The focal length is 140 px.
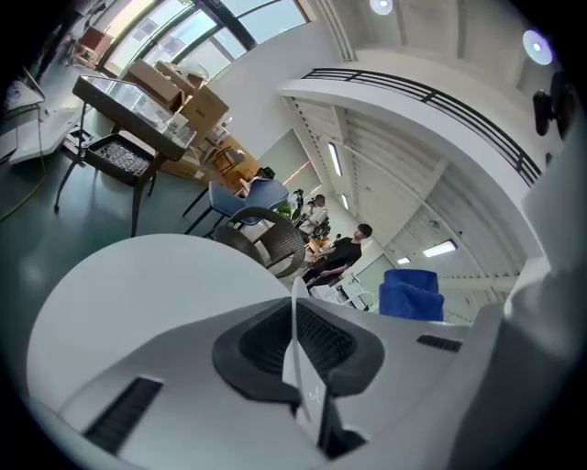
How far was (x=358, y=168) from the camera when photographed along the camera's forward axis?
3.312 metres

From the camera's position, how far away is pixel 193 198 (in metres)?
1.407

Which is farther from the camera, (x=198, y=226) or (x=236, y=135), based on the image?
(x=236, y=135)

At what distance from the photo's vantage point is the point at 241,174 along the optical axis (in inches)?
155.65

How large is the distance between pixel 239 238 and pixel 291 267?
42.0 cm

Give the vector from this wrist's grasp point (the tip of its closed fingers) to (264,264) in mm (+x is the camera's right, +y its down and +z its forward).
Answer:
(-201, 182, 861)

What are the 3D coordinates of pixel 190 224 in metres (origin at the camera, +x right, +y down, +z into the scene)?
(-0.953, -0.073, 1.136)

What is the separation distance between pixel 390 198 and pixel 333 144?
1.905 metres

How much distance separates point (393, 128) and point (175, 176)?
9.958 feet

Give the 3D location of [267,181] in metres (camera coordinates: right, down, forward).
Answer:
(-0.234, -0.496, 1.290)

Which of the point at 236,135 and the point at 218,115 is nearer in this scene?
the point at 218,115

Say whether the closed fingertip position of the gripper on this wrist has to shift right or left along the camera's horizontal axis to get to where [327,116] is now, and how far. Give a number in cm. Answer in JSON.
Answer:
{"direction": "right", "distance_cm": 80.9}

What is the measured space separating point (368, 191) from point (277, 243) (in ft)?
12.735

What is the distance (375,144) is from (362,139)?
1.062 ft

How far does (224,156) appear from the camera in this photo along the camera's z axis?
115.94 inches

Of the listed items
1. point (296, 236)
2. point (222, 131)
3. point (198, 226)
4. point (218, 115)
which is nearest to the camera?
point (296, 236)

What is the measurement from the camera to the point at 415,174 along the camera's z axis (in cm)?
171.6

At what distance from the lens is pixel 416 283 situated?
0.392ft

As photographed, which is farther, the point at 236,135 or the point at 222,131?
the point at 236,135

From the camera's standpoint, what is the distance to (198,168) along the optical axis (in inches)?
60.25

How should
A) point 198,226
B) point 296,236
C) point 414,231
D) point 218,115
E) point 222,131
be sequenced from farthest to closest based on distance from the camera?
point 414,231
point 222,131
point 218,115
point 198,226
point 296,236

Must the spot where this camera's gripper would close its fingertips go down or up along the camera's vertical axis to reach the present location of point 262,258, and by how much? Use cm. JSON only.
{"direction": "down", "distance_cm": 14.4}

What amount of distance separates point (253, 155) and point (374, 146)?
10.801 ft

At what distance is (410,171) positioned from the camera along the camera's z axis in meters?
1.779

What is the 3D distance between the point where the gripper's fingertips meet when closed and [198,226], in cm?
153.0

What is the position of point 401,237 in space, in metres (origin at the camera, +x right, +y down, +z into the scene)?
(3.482, 0.163, 3.715)

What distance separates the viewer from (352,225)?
5.163m
